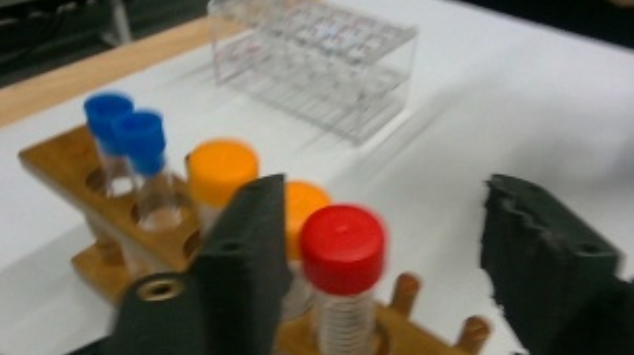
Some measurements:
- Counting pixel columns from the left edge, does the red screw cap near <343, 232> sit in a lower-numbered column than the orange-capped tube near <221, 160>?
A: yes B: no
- B
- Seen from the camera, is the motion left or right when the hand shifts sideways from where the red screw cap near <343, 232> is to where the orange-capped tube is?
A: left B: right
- A
